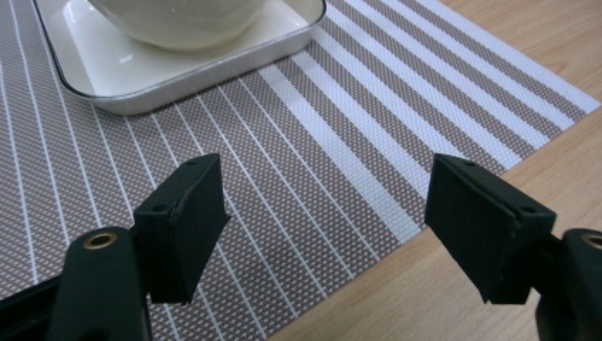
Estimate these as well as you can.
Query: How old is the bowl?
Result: The photo can't show how old the bowl is.
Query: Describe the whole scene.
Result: A striped placemat in greyish brown and white lies on a light wooden surface. On it, at the top left, a pale bowl sits in a white tray with a dark rim, and both are partly cut off by the photo's edge. Two black gripper fingers reach in from the lower left and right.
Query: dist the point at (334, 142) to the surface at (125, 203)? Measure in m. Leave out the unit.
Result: 0.098
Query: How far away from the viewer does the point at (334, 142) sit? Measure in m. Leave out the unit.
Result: 0.152
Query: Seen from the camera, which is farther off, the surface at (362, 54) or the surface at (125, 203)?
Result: surface at (362, 54)
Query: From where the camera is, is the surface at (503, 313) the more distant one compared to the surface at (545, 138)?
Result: No.
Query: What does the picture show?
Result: It shows a black gripper over a striped placemat on a wooden surface, with a pale bowl in a white, dark-rimmed tray.
